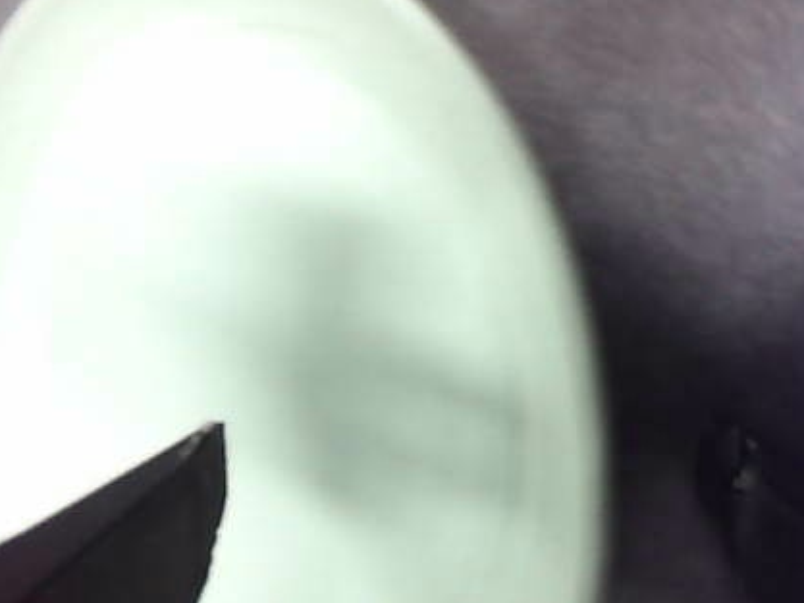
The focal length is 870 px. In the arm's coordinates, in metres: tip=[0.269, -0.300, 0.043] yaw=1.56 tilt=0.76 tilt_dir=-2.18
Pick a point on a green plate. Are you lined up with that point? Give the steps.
Green plate: at (241, 197)
Where the gripper would land if it went straight down: (538, 433)
Offset right in the image ≈ -0.073 m
Offset up in the image ≈ 0.045 m
Image right, in the arm's axes = (cos(yaw), sin(yaw)) = (cos(1.56), sin(1.56)) = (0.011, 1.000)
Image up, in the arm's axes = (-sin(yaw), cos(yaw)) = (-1.000, 0.011)
Move = offset right × image right + offset up × image up = -0.073 × (0.011, 1.000) + 0.045 × (-1.000, 0.011) = (-0.046, -0.073) m
Target = tip + move = (0.269, -0.300) + (-0.046, -0.073) = (0.223, -0.373) m
Length of the move = √((-0.046)² + (-0.073)²) = 0.086 m
Lined up (within 0.02 m)? 0.086 ≥ 0.02, so no
